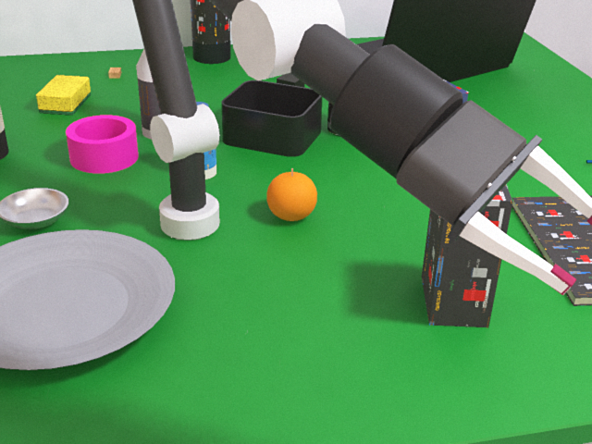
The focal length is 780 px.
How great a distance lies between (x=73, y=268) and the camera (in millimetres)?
925

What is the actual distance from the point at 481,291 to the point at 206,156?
0.464 metres

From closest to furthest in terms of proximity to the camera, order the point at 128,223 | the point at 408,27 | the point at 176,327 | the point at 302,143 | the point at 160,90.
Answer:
the point at 176,327
the point at 160,90
the point at 128,223
the point at 302,143
the point at 408,27

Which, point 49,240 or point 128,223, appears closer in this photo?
point 49,240

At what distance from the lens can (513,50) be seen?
5.009ft

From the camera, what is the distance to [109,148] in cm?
112.2

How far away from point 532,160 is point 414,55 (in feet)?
2.813

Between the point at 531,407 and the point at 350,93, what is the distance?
0.397 m

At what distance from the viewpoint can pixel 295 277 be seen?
92.5 centimetres

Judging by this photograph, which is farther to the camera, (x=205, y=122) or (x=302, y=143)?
(x=302, y=143)

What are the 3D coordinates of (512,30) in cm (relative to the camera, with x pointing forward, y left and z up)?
(148.3, -41.4, 36.4)

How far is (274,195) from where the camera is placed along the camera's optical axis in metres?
1.006

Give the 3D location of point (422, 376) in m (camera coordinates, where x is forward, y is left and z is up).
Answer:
(0.784, -0.127, -0.156)

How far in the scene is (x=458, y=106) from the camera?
1.789ft

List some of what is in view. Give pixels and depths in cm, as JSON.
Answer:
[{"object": "laptop", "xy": [457, 34], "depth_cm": 139.5}, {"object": "bin", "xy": [270, 126], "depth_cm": 118.1}, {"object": "bowl", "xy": [33, 208], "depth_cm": 104.1}]

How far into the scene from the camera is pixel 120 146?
1.132m

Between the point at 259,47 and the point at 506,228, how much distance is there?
35.4 centimetres

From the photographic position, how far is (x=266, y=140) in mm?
1196
